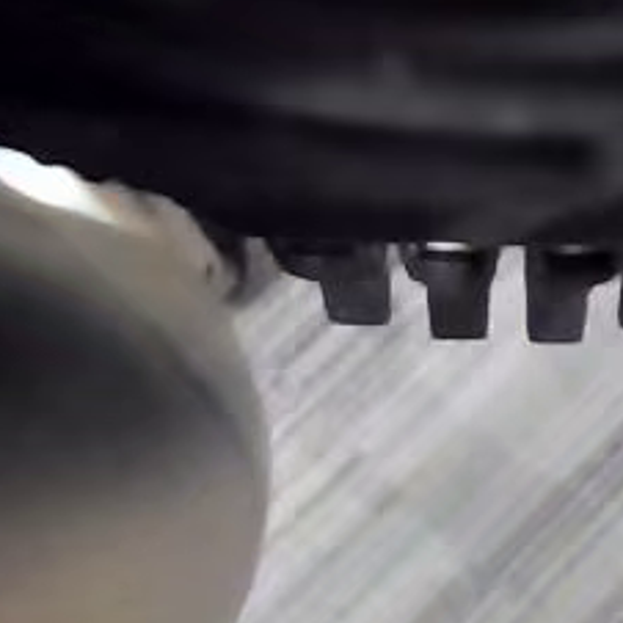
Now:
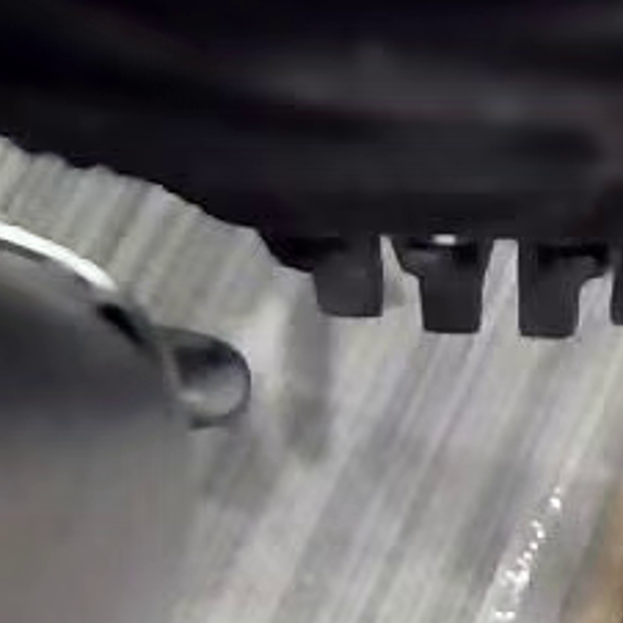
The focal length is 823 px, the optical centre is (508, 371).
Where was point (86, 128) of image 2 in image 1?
on the gripper
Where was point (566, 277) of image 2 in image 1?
on the gripper
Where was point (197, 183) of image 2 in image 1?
on the gripper
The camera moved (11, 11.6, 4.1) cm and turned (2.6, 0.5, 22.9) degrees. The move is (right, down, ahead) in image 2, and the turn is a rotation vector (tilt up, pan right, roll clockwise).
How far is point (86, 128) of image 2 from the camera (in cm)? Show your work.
Same point in image 1: it moves with the camera, so can't triangulate
Depth by eye ≈ 5.8 cm
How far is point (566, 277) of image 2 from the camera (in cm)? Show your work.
Same point in image 1: it moves with the camera, so can't triangulate
Depth by eye ≈ 11.8 cm
